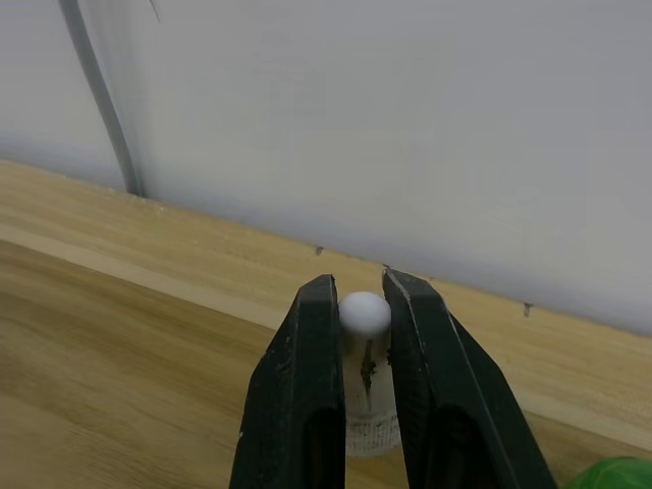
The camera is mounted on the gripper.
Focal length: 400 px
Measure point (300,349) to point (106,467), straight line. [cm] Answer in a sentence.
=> The direct distance between point (300,349) and point (106,467) works out to 12.6 centimetres.
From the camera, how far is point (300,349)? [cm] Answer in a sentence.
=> The estimated depth of point (300,349) from the camera is 6.6 centimetres.
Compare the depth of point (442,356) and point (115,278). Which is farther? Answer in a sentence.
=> Of the two, point (442,356) and point (115,278), the farther is point (115,278).
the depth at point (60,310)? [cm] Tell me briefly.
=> The picture puts point (60,310) at a depth of 19.2 centimetres.
